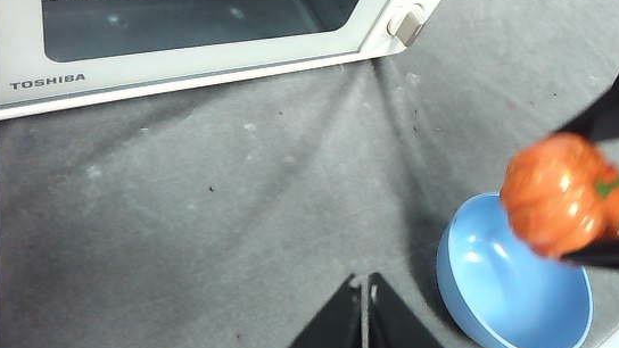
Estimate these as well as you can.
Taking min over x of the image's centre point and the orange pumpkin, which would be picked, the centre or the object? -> The centre.
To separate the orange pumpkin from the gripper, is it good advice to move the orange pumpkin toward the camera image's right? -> Yes.
